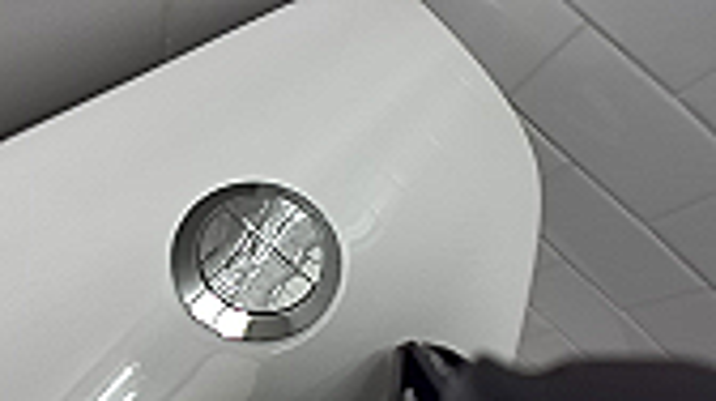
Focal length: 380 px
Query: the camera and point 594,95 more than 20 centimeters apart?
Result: Yes
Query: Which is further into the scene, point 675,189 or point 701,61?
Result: Point 675,189
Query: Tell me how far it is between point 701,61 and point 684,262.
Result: 16.4 centimeters
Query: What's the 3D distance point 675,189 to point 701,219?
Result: 3.1 centimeters
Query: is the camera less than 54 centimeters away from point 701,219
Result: Yes
